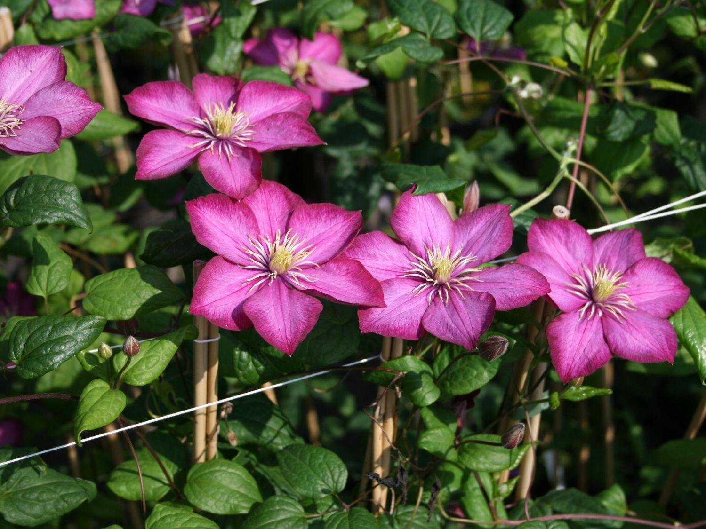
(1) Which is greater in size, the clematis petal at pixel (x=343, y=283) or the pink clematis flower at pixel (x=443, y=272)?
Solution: The pink clematis flower
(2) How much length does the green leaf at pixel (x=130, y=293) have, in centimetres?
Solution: 6.1 cm
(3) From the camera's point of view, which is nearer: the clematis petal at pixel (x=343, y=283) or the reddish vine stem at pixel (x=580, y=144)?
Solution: The clematis petal
